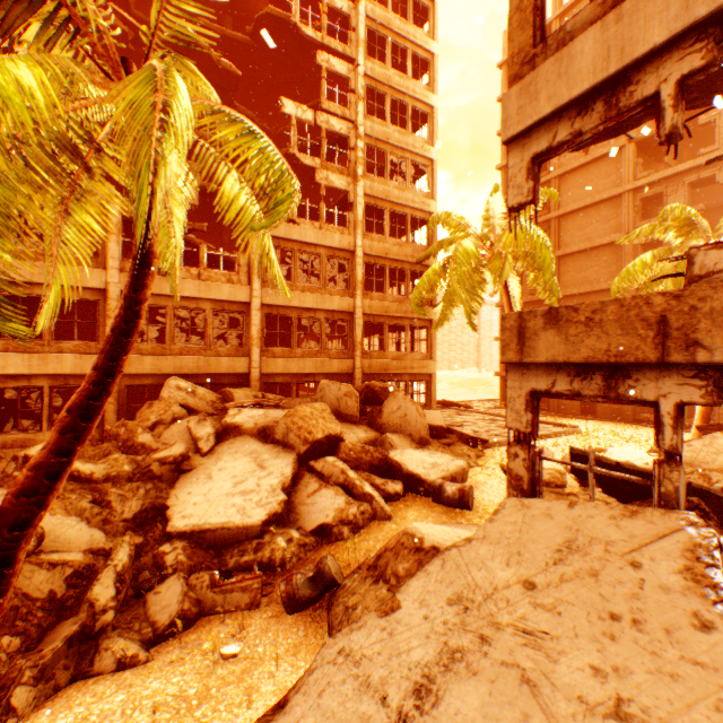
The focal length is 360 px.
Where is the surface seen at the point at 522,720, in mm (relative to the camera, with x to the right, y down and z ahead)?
(838, 1868, 1883)

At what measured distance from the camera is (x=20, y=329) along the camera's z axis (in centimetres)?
363

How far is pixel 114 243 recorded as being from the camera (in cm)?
1286

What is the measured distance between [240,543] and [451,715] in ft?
19.6

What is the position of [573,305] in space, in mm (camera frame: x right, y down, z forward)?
(2387, -630, 4074)

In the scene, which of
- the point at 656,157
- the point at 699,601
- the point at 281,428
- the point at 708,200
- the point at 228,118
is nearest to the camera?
the point at 699,601

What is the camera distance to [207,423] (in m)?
10.7

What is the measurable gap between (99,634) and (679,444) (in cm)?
740

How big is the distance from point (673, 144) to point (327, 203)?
25.7 meters

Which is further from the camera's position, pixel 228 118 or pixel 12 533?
pixel 228 118

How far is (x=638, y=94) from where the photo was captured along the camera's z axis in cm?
364

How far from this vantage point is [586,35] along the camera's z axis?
3.98m

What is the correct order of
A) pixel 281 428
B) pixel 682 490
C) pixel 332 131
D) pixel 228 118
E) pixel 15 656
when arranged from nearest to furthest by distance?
pixel 682 490
pixel 228 118
pixel 15 656
pixel 281 428
pixel 332 131

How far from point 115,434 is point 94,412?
321 inches

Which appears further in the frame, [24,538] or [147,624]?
[147,624]

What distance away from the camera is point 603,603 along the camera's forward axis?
93.2 inches

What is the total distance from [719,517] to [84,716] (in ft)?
25.2

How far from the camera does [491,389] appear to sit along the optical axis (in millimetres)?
46656

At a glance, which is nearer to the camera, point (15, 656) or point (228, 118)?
point (228, 118)

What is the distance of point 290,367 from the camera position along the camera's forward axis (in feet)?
53.1

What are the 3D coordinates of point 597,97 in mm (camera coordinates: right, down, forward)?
(2609, -2922, 4004)

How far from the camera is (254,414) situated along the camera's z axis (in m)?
11.4

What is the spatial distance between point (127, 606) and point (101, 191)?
20.5ft
